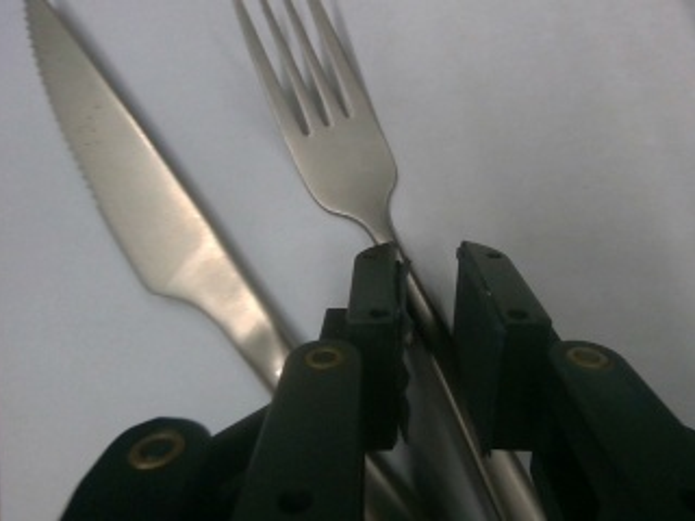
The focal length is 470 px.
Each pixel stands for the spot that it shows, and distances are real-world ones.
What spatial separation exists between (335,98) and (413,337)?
7.0 cm

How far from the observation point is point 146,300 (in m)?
0.125

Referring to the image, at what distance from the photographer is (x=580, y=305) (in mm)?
107

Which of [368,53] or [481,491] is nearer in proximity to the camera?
[481,491]

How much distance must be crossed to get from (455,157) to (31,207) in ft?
0.379

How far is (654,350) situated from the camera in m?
0.103

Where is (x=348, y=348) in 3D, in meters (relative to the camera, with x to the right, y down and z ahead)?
(0.000, 0.013, 0.070)

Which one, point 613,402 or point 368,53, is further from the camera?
point 368,53

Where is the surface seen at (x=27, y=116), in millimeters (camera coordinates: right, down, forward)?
(-92, -42, 142)

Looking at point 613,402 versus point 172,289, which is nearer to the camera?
point 613,402

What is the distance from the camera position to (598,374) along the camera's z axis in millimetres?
62

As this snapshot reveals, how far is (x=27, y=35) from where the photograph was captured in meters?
0.150

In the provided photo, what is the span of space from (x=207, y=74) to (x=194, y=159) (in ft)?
0.083

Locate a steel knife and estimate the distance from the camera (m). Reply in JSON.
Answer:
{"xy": [137, 205], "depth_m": 0.130}

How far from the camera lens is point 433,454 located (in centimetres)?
8.9

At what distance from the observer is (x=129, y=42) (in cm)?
14.1

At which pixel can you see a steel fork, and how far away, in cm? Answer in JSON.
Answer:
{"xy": [342, 153], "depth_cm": 12.4}

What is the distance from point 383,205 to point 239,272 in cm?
4.0

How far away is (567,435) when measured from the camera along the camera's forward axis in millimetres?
58
